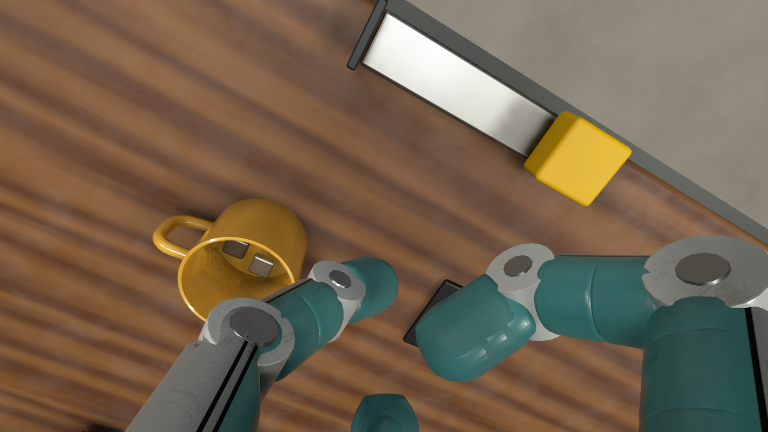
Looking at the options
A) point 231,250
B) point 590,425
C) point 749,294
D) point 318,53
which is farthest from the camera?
point 590,425

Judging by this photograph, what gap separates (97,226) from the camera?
42.3 cm

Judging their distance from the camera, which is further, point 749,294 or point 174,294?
point 174,294

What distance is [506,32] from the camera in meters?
1.149

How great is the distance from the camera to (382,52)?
34.7 centimetres

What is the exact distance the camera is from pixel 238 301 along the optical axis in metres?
0.084

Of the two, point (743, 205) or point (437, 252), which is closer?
point (437, 252)

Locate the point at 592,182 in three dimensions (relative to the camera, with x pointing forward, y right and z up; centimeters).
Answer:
(34.6, 17.7, 2.8)

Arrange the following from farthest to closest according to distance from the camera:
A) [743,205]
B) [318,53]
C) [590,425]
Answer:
1. [743,205]
2. [590,425]
3. [318,53]

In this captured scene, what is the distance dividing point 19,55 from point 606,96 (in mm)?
1341

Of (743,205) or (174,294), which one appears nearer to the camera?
(174,294)

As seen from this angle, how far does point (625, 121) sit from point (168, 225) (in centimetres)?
133.8

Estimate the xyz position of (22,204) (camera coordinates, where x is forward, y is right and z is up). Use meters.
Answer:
(0.410, -0.363, 0.012)

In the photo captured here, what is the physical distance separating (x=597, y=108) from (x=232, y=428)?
1412mm

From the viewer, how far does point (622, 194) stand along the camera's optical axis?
1.400ft

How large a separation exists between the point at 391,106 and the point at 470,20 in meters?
0.902

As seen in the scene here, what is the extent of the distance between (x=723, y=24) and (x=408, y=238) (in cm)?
130.8

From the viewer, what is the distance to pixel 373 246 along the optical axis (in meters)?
0.444

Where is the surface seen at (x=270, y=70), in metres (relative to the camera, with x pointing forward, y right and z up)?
(0.364, -0.101, 0.130)

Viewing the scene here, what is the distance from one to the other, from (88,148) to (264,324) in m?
0.410

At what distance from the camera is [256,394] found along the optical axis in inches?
2.72

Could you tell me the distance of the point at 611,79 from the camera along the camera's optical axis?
3.978 feet

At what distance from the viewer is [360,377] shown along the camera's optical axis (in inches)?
20.68
